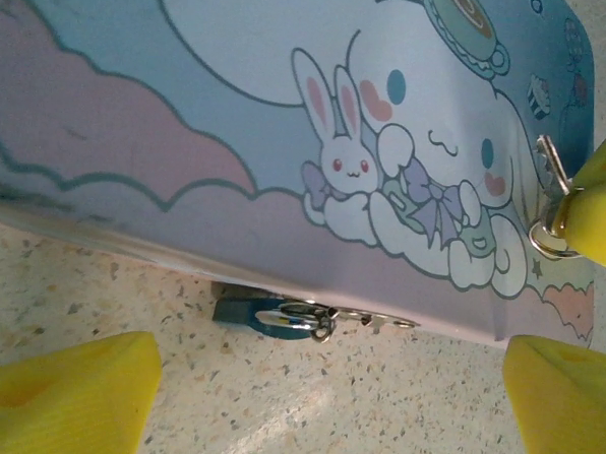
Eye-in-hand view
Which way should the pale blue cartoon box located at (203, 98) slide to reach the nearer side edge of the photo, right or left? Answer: Left.
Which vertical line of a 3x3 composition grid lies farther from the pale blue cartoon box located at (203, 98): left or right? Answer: Right.
